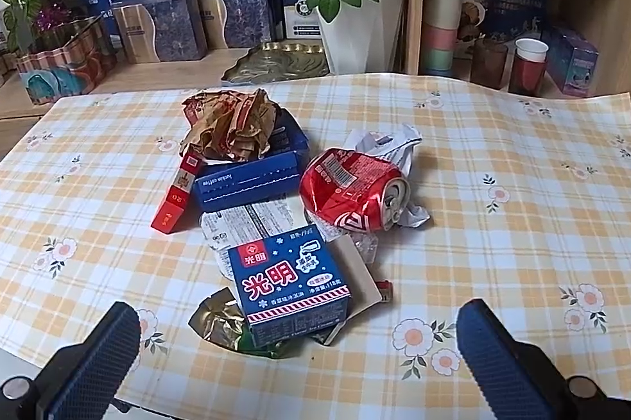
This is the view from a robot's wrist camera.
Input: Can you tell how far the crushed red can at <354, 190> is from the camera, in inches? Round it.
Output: About 16 inches.
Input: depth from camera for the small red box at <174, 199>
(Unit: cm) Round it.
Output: About 42 centimeters.
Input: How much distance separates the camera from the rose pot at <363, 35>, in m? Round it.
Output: About 0.64 meters.
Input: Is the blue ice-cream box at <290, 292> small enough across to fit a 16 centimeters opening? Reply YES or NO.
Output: YES.
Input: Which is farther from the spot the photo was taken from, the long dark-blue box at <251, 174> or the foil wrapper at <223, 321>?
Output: The long dark-blue box.
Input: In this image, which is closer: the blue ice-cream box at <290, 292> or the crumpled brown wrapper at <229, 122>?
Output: The blue ice-cream box.
